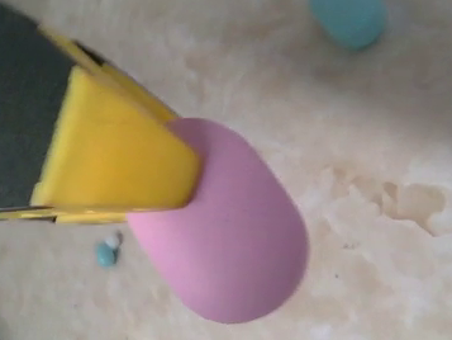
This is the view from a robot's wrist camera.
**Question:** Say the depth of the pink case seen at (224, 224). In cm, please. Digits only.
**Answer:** 12.9

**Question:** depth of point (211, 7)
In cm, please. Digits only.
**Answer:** 44.8

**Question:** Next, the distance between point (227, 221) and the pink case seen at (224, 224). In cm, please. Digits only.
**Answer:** 0.1

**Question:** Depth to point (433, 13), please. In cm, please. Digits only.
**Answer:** 32.8

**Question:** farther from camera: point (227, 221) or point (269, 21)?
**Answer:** point (269, 21)

